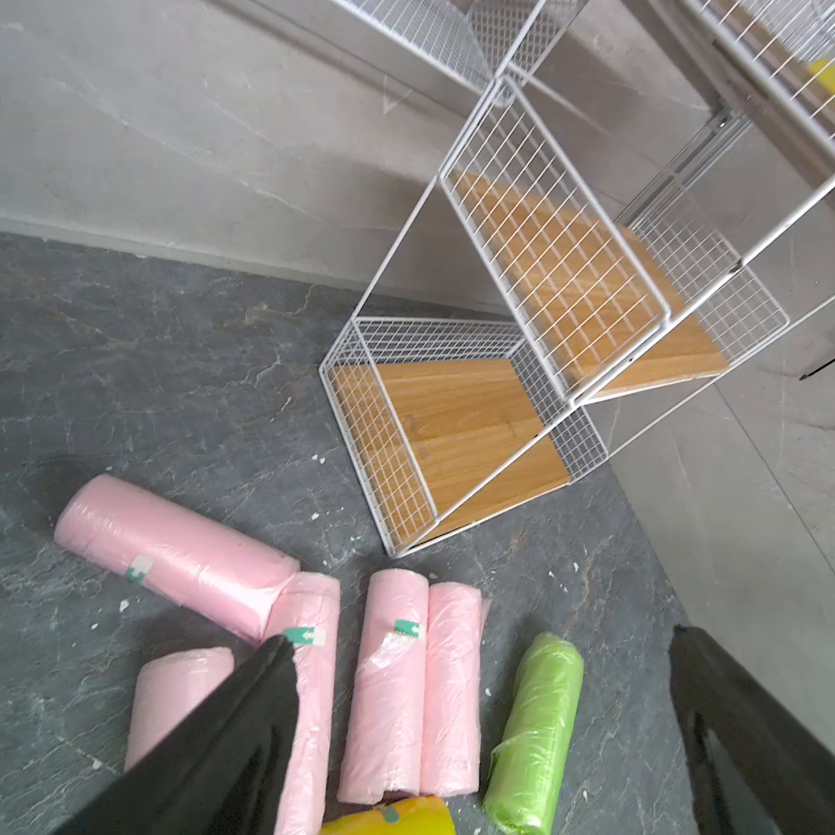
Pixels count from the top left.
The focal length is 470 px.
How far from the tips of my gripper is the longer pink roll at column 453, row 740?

0.295 m

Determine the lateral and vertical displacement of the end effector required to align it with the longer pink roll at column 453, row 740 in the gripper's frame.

left: 0.023 m, then down: 0.263 m

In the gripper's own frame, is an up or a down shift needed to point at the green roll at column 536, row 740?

down

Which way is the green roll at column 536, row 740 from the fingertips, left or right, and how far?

right: 0.039 m

